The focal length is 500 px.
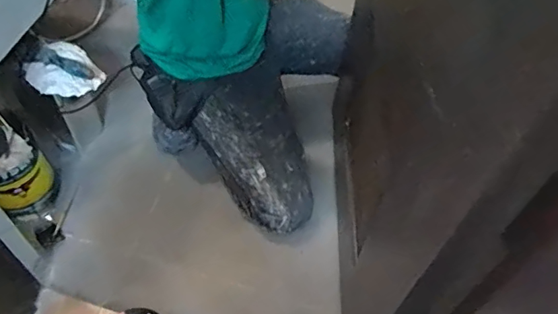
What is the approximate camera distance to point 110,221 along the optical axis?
1.19 meters

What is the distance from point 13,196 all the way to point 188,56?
19.81 inches

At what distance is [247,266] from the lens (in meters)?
1.09

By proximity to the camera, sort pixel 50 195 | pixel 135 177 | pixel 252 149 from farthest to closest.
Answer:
pixel 135 177, pixel 50 195, pixel 252 149

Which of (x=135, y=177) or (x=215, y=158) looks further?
(x=135, y=177)

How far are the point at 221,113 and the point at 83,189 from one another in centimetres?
46.1

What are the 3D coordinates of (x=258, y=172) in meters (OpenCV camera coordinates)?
(-0.044, 0.034, 1.063)

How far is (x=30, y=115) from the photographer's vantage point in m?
1.24

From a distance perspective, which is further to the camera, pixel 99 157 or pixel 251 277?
pixel 99 157

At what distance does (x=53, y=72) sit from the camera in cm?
108.2

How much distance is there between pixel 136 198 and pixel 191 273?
0.927 ft

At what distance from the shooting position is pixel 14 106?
1.23 meters

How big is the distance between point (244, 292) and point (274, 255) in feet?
0.34

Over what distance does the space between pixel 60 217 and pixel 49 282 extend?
0.506 ft

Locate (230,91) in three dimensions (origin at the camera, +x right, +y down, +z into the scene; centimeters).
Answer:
(-10.3, -13.8, 104.9)

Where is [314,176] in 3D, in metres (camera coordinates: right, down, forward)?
(0.091, 0.051, 1.280)

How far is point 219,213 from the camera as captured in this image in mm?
1161

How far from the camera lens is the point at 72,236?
1137 mm

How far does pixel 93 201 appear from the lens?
1234 millimetres

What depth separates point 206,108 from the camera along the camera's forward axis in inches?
41.34

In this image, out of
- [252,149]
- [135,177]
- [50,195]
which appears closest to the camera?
[252,149]

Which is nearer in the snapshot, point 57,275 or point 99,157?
point 57,275

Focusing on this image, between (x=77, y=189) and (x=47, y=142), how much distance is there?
0.15m
